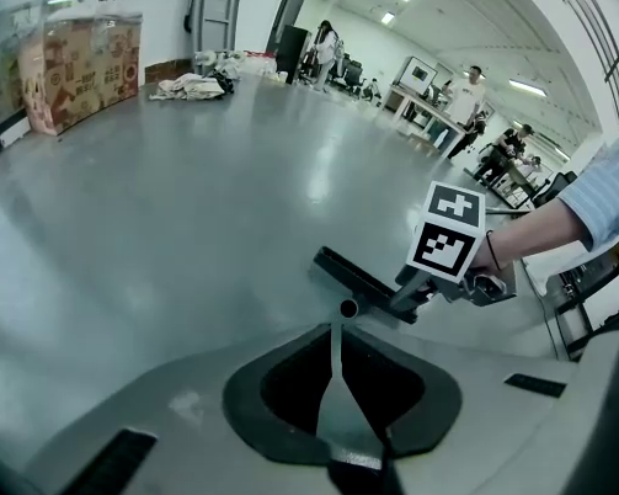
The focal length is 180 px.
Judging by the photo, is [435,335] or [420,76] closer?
[435,335]

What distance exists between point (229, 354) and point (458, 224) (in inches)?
13.96

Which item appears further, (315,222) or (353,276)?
(315,222)

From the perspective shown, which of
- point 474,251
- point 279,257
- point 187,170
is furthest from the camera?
point 187,170

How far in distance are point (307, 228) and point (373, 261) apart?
0.651ft

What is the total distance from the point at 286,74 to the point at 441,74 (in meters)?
7.10

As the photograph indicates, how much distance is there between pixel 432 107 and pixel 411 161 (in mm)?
1357

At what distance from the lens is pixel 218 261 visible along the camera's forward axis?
1.194 feet

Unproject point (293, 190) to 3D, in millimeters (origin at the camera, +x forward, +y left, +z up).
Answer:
(562, 52, 176)

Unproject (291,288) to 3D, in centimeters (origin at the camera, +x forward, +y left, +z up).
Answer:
(37.6, 3.8, -8.3)

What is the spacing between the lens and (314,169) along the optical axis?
67.1cm

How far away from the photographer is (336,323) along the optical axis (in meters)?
0.35

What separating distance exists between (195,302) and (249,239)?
0.17 meters

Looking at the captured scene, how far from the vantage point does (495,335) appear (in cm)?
40.7

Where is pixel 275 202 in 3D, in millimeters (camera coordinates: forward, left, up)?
(506, 97, 123)

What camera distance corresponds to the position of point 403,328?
37.7 cm

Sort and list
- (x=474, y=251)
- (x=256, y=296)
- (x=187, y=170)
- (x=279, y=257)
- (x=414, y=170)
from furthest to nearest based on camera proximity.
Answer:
1. (x=414, y=170)
2. (x=187, y=170)
3. (x=279, y=257)
4. (x=256, y=296)
5. (x=474, y=251)

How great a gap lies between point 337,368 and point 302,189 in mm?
494

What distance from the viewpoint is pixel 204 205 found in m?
0.43

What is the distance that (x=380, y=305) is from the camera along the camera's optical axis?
379 mm

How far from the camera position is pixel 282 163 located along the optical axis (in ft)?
2.09

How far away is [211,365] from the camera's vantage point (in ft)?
0.75

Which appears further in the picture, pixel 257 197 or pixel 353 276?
pixel 257 197
